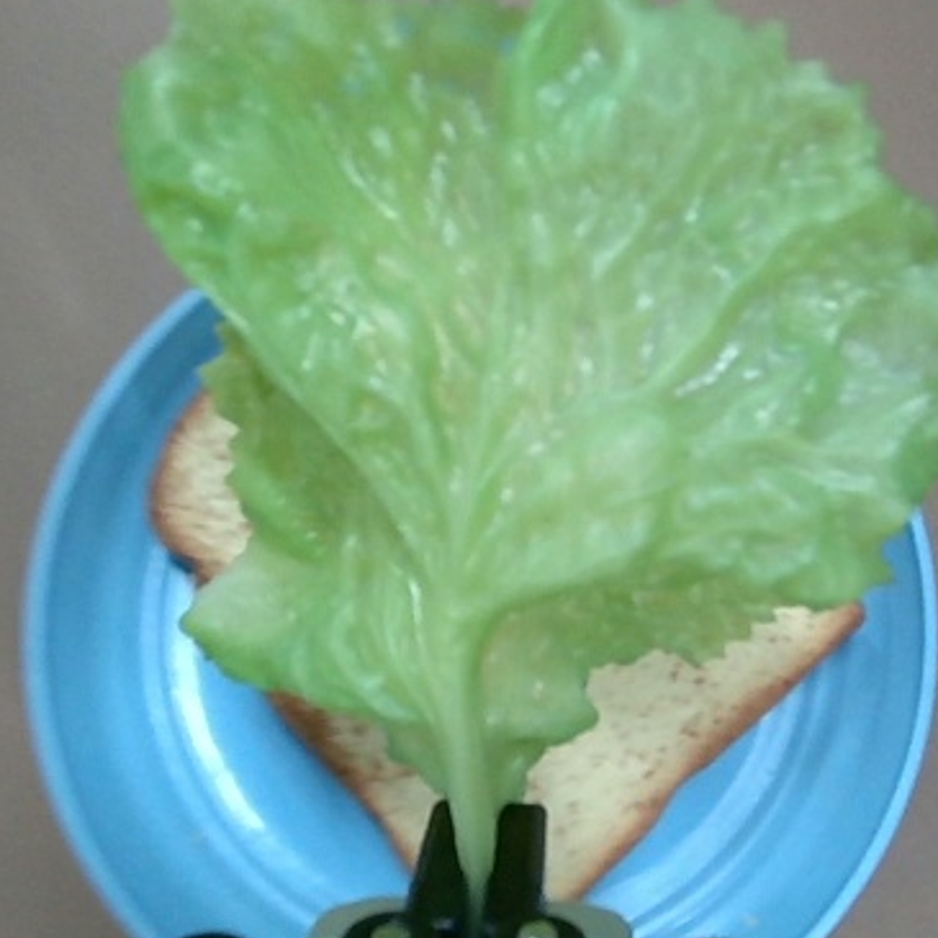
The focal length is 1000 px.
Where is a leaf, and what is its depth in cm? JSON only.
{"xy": [556, 399], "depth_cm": 12.0}
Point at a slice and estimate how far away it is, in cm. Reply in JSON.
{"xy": [656, 746], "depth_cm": 22.3}
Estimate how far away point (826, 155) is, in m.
0.116
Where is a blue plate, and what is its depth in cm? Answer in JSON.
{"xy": [116, 710], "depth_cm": 21.8}
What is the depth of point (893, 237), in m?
0.119
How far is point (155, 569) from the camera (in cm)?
22.8
